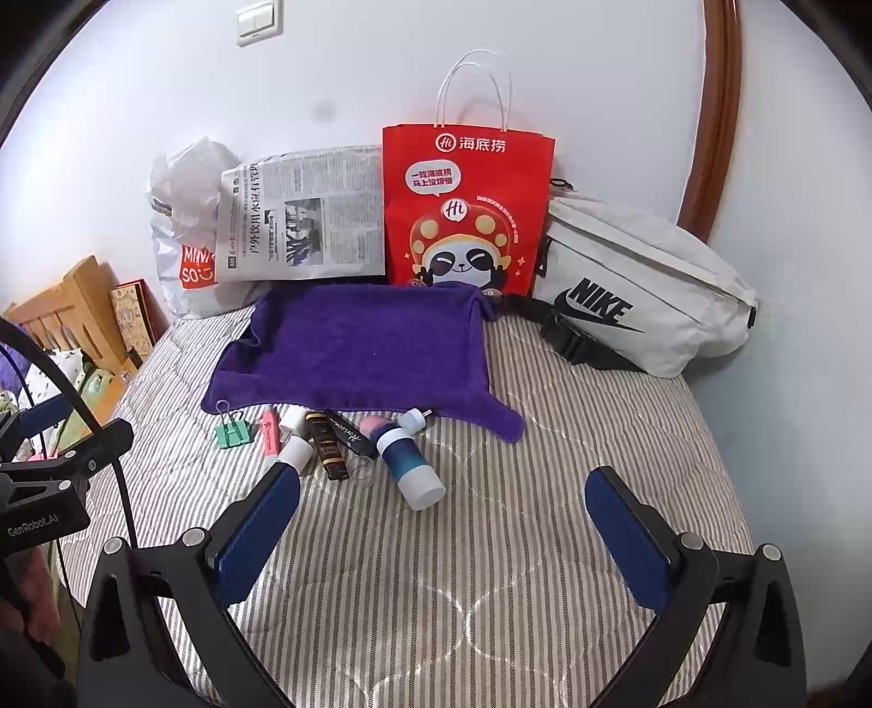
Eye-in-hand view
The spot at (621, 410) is 0.0 centimeters above the bed.
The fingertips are 17.8 centimeters off the bed.
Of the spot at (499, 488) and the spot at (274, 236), the spot at (274, 236) is higher.
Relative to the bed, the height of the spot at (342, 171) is 21.4 centimeters.
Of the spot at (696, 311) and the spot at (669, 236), the spot at (669, 236) is higher.
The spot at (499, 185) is 19.7 centimeters above the bed.
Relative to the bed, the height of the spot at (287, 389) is 2.6 centimeters.
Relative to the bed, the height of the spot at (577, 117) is 31.8 centimeters.
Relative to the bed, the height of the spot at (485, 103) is 31.7 centimeters.
